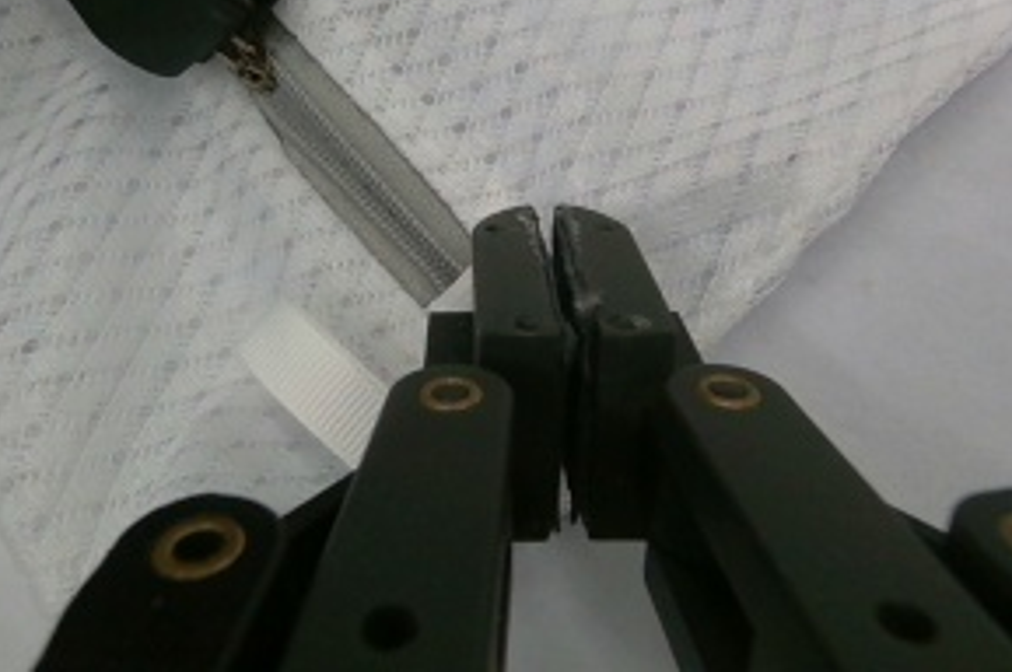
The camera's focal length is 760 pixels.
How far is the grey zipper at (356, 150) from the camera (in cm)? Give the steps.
Real size ≈ 1.4 cm
Edge pixels: (316, 186), (379, 130)
Size in the image = √((379 − 316)² + (186 − 130)²) = 84 px
Depth = focal length × real size ÷ size in the image = 760 × 1.4 ÷ 84 = 12.7 cm
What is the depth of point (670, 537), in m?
0.073
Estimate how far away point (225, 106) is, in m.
0.137
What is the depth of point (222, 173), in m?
0.132
